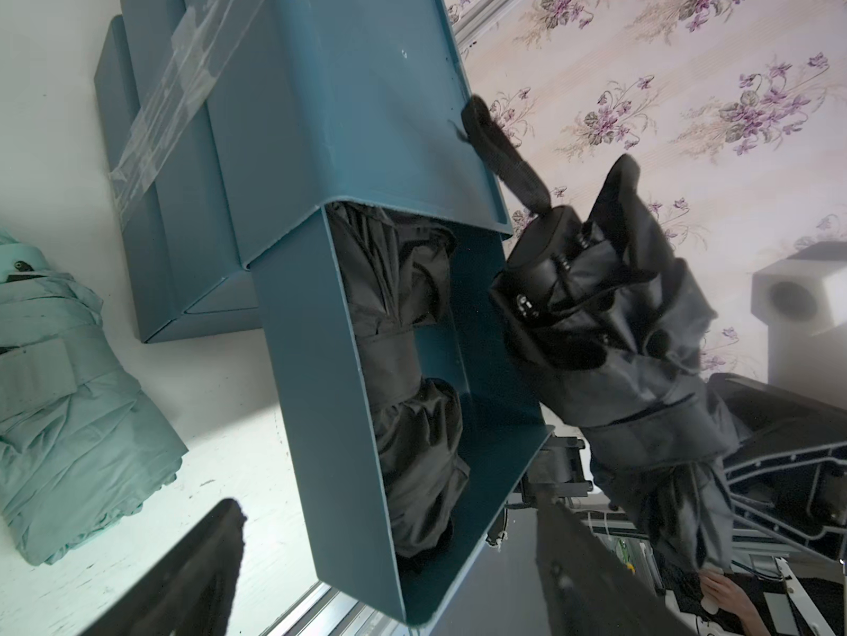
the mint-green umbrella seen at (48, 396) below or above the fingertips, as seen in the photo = Above.
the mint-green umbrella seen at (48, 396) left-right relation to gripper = Left.
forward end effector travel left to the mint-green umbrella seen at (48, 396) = 8.5 cm.
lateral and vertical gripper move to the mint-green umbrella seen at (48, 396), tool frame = Left by 18.1 cm, then down by 3.1 cm.
